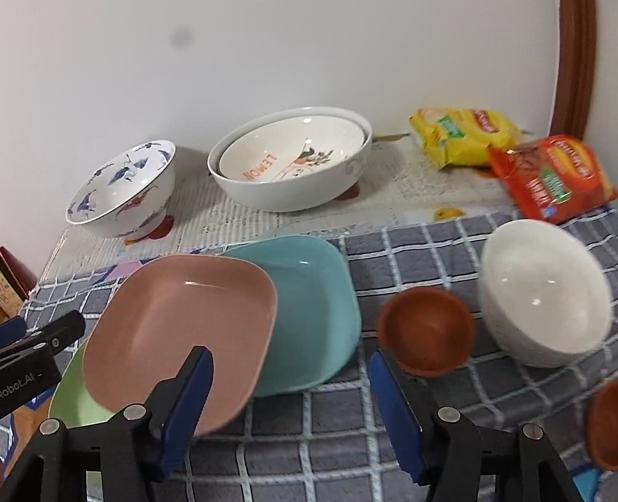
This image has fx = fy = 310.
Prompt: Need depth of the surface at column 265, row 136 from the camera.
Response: 41.2 cm

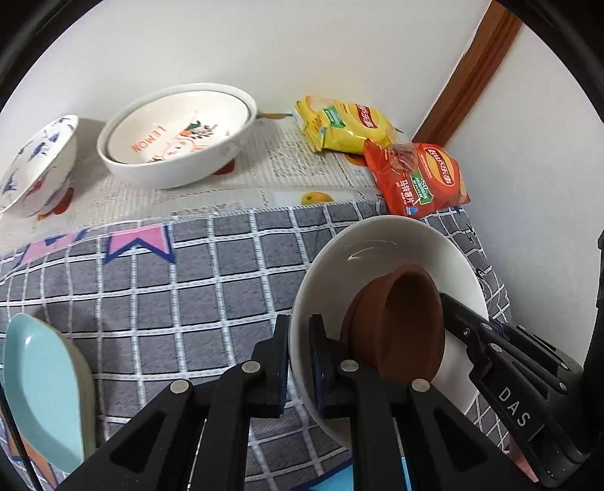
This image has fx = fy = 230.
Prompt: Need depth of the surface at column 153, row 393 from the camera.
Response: 14.2 cm

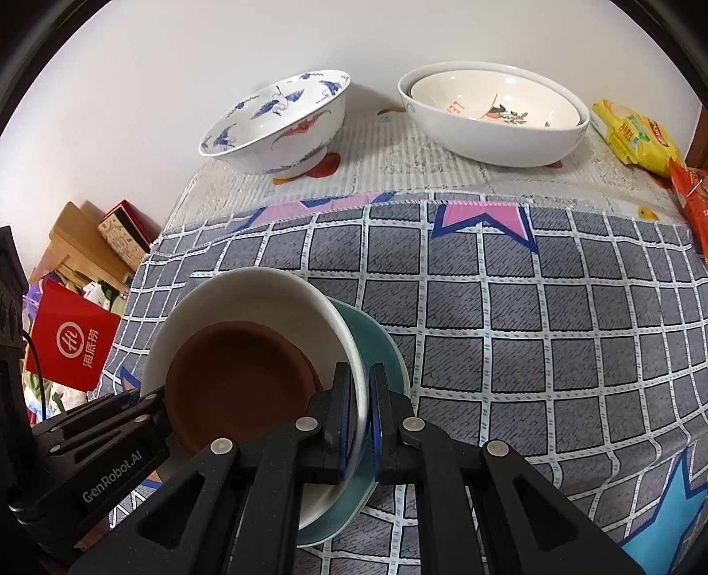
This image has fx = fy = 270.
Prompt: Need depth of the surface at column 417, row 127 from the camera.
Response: 27.0 cm

